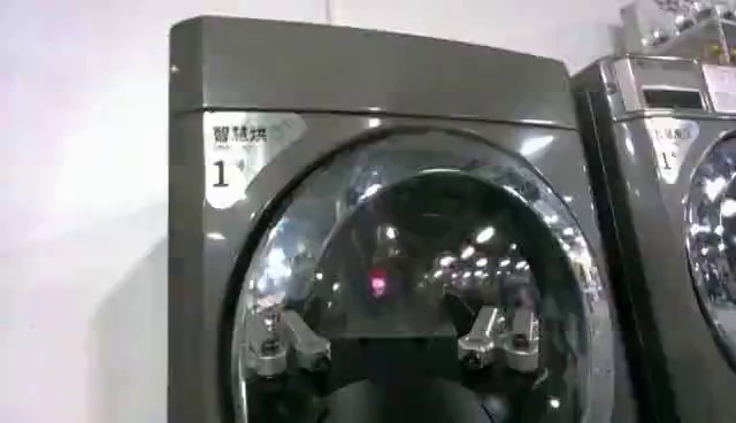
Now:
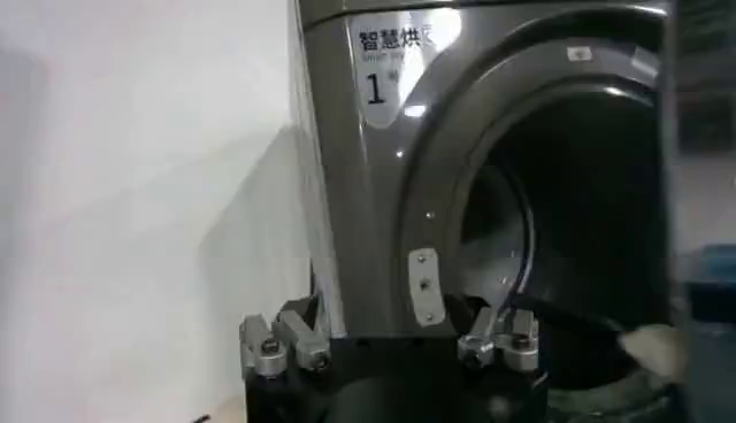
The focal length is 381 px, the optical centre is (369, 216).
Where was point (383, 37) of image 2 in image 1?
[234, 132]
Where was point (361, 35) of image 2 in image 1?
[214, 128]
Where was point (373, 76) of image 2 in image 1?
[220, 163]
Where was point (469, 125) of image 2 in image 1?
[306, 212]
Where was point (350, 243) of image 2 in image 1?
[180, 311]
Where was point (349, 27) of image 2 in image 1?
[205, 120]
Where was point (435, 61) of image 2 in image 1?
[277, 156]
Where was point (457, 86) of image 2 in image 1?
[296, 178]
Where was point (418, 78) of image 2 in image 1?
[260, 169]
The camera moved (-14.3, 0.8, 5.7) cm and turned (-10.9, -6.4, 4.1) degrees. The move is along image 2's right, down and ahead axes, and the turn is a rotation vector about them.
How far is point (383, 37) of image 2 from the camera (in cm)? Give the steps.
In image 1: (234, 132)
Lens distortion: small
Without the rotation = (234, 132) rotated by (10.9, 6.4, -4.1) degrees = (266, 65)
Shift in x = 266 - 383 = -117 px
Pixels from centre = 266 - 369 = -103 px
Depth = (focal length × move right - pixels from centre × move ahead) / shift = (381 × (-14.3) - (-103) × 5.7) / (-117) = (-5448.3 - (-587.1)) / (-117) = -4861.2 / (-117) = 41.5 cm
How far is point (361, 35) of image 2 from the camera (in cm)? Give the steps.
In image 1: (214, 128)
Lens distortion: small
Without the rotation = (214, 128) rotated by (10.9, 6.4, -4.1) degrees = (245, 63)
Shift in x = 245 - 361 = -116 px
Pixels from centre = 245 - 369 = -124 px
Depth = (focal length × move right - pixels from centre × move ahead) / shift = (381 × (-14.3) - (-124) × 5.7) / (-116) = (-5448.3 - (-706.8)) / (-116) = -4741.5 / (-116) = 40.9 cm
